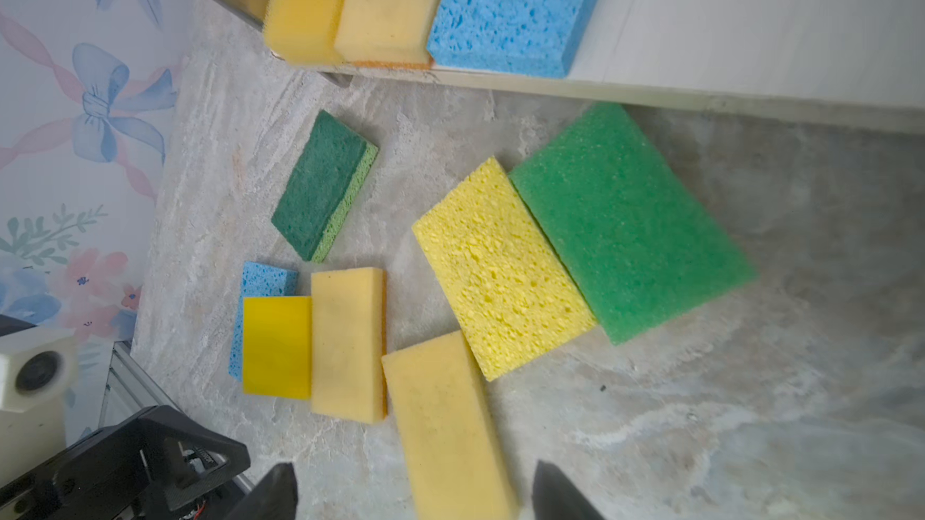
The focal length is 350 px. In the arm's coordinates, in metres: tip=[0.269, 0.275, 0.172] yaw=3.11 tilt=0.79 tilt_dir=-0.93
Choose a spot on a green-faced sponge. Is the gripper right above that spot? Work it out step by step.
Green-faced sponge: at (649, 258)
Spot straight below the gripper: (543, 391)
Offset right in the image: about 0.063 m
Offset up in the image: about 0.072 m
Image right, in the arm's axes = (cos(yaw), sin(yaw)) = (cos(3.11), sin(3.11)) = (-1.000, 0.032)
Image up, in the arm's axes = (-sin(yaw), cos(yaw)) = (-0.032, -1.000)
Move = offset right * image right + offset up * image up = 0.063 * (-1.000, 0.032) + 0.072 * (-0.032, -1.000) = (-0.065, -0.070) m
Goal = tip + move = (0.269, 0.275) + (-0.065, -0.070) = (0.204, 0.205) m
Distance to move = sqrt((-0.065)^2 + (-0.070)^2) = 0.096 m
Lined up (within 0.02 m)? 0.096 >= 0.02, so no
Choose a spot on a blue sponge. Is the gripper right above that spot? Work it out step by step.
Blue sponge: at (512, 12)
Spot straight below the gripper: (543, 391)
Offset right in the image: about 0.014 m, after correcting for the viewing angle (in raw pixels, the point is left of the landing spot)
Offset up in the image: about 0.178 m
Image right, in the arm's axes = (cos(yaw), sin(yaw)) = (cos(3.11), sin(3.11)) = (-1.000, 0.032)
Image up, in the arm's axes = (-sin(yaw), cos(yaw)) = (-0.032, -1.000)
Move = offset right * image right + offset up * image up = 0.014 * (-1.000, 0.032) + 0.178 * (-0.032, -1.000) = (-0.020, -0.178) m
Goal = tip + move = (0.269, 0.275) + (-0.020, -0.178) = (0.249, 0.097) m
Distance to move = sqrt((-0.020)^2 + (-0.178)^2) = 0.179 m
Lined up (within 0.02 m)? 0.179 >= 0.02, so no
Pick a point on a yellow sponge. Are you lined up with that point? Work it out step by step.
Yellow sponge: at (463, 493)
Spot straight below the gripper: (543, 391)
Offset right in the image: about -0.050 m
Offset up in the image: about -0.064 m
Image right, in the arm's axes = (cos(yaw), sin(yaw)) = (cos(3.11), sin(3.11)) = (-1.000, 0.032)
Image up, in the arm's axes = (-sin(yaw), cos(yaw)) = (-0.032, -1.000)
Move = offset right * image right + offset up * image up = -0.050 * (-1.000, 0.032) + (-0.064) * (-0.032, -1.000) = (0.052, 0.062) m
Goal = tip + move = (0.269, 0.275) + (0.052, 0.062) = (0.321, 0.337) m
Distance to move = sqrt(0.052^2 + 0.062^2) = 0.081 m
Lined up (within 0.02 m)? 0.081 >= 0.02, so no
